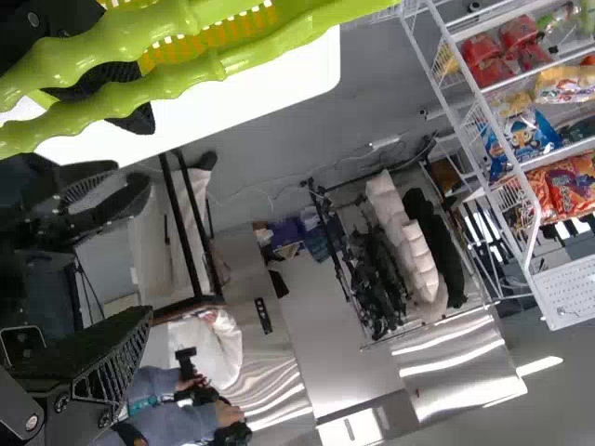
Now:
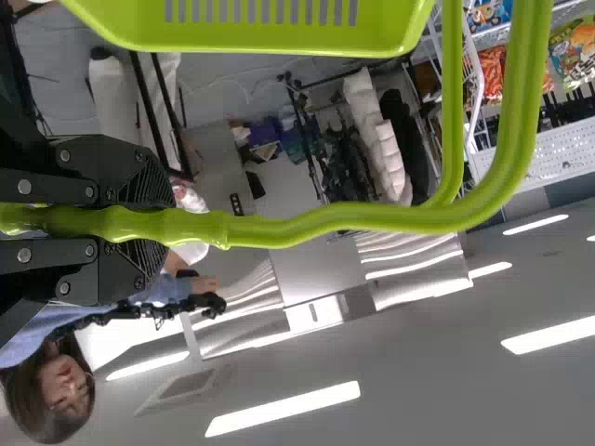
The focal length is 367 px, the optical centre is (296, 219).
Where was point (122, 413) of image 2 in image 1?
out of view
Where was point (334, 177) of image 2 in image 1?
[363, 280]
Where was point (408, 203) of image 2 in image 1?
[444, 304]
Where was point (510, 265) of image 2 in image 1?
[561, 360]
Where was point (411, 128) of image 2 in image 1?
[438, 226]
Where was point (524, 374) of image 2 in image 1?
out of view
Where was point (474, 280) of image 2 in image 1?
[525, 379]
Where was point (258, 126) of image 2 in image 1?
[281, 228]
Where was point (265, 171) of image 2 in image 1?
[287, 268]
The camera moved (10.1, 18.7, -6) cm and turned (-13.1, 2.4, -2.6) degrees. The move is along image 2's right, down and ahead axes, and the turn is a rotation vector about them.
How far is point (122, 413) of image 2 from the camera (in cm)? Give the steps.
In image 1: out of view, so can't triangulate
Estimated depth ~ 381.0 cm
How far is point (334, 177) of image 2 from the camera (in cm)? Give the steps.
In image 1: (363, 280)
Lens distortion: small
With the camera's turn undone = (363, 280) rotated by (13.1, -2.4, 2.6) degrees = (346, 198)
Shift in y = 198 - 177 = 21 px
Pixels from centre = 198 - 219 = -21 px
Depth = (focal length * move down - pixels from centre * move ahead) / shift = (367 * 18.7 - (-21) * (-6)) / 21 = (6862.9 - 126) / 21 = 6736.9 / 21 = 320.8 cm
